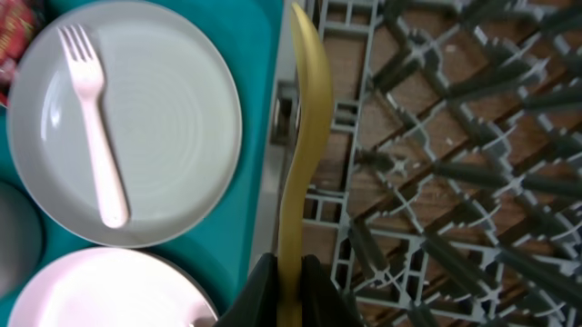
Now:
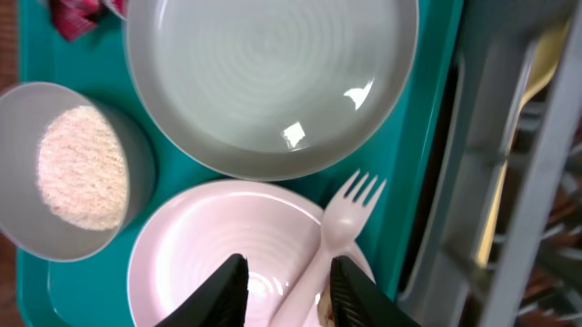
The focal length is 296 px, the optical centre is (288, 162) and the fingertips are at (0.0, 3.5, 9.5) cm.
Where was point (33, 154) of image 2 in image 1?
out of view
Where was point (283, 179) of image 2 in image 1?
[151, 244]
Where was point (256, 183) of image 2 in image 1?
[124, 250]
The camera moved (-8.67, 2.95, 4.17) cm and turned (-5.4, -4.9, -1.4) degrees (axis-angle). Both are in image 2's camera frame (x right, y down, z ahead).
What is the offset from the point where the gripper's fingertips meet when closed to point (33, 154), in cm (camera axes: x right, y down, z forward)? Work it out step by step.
In image 1: out of view, so can't triangulate
Estimated depth ~ 23.0 cm
Right of the camera ~ -20.1 cm
Down from the camera ~ -0.6 cm
Offset = (right, down, depth) - fingertips = (-20.1, -0.6, 23.0) - (0.0, 3.5, 9.5) = (-20.1, -4.1, 13.5) cm
Between the fingers? no
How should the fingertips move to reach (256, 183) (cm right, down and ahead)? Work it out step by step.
In image 1: (124, 250)
Lens distortion: small
Without the rotation = (124, 250) rotated by (5.4, 4.9, 1.4) degrees = (157, 214)
Disparity in x = 157 - 256 = -99 px
Pixels from centre = 157 - 288 = -131 px
Depth = (focal length * move right - pixels from centre * move ahead) / disparity = (296 * (-8.67) - (-131) * 4.17) / (-99) = (-2566.32 - (-546.27)) / (-99) = -2020.05 / (-99) = 20.4 cm
Right of the camera = (x - centre x) * depth / focal length = (256 - 288) * 20.4 / 296 = -2.2 cm
Down from the camera = (y - centre y) * depth / focal length = (183 - 162) * 20.4 / 296 = 1.4 cm
Offset = (right, down, depth) - fingertips = (-2.2, 1.4, 20.4) - (0.0, 3.5, 9.5) = (-2.2, -2.1, 10.9) cm
Between the fingers? no
